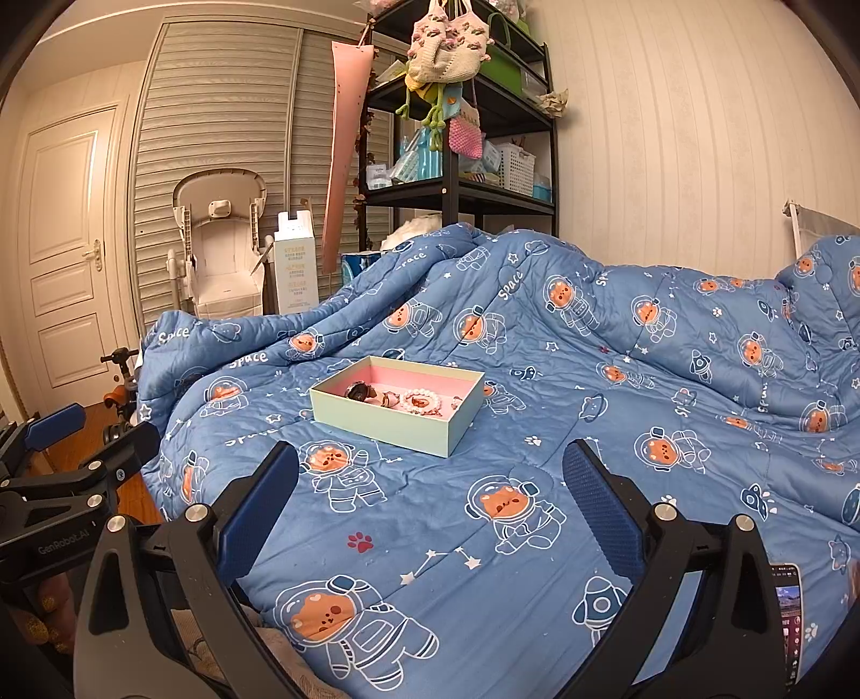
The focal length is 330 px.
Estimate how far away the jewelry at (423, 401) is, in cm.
49.1
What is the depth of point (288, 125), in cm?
139.4
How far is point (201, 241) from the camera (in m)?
1.23
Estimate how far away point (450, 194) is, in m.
0.91
